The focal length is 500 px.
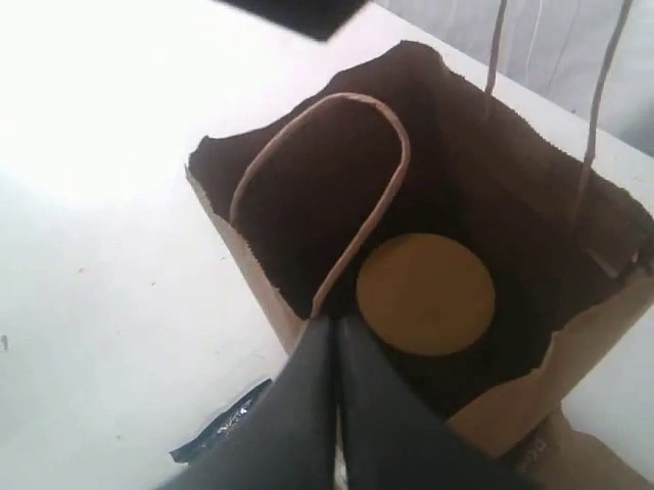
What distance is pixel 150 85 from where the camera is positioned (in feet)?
2.38

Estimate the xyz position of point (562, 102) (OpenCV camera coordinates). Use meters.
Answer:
(0.335, -0.173, 0.721)

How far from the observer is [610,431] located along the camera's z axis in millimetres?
435

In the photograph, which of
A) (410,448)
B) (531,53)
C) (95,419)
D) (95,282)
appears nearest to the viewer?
(410,448)

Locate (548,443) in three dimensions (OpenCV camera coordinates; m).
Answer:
(0.165, 0.164, 0.379)

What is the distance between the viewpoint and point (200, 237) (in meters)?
0.57

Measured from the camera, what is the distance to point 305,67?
2.406ft

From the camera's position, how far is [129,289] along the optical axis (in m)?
0.53

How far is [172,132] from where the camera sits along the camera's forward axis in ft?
2.19

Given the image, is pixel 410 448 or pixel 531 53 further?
pixel 531 53

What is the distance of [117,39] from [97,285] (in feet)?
1.46

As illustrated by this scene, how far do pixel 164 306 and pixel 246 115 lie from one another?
28.8cm

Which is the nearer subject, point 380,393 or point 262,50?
point 380,393

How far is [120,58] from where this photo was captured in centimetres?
76.3

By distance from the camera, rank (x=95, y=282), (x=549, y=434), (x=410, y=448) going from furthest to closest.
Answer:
(x=95, y=282) > (x=549, y=434) > (x=410, y=448)

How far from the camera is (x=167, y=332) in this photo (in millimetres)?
500

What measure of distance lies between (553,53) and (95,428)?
71.4cm

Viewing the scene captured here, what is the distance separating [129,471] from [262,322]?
167 millimetres

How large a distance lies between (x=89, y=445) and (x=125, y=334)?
0.10 meters

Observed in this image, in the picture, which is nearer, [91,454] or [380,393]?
[380,393]

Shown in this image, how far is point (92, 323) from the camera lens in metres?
0.51

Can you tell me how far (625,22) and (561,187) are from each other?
0.49 m

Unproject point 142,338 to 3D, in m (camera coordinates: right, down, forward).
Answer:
(-0.181, 0.112, 0.498)
